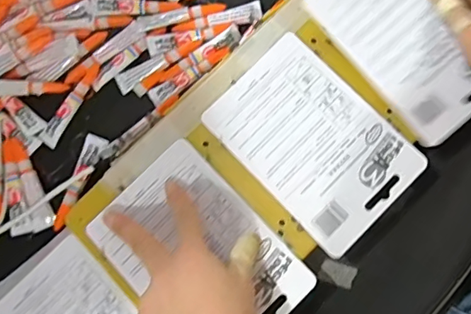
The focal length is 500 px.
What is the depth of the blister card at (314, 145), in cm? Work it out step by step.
Opposite edges: (244, 73), (384, 213)
Actual size: about 16.7 cm
Apparent size = sqrt((384 - 244)^2 + (213 - 73)^2) = 198 px
Distance from the camera = focal length * actual size / apparent size = 500 * 16.7 / 198 = 42.2 cm
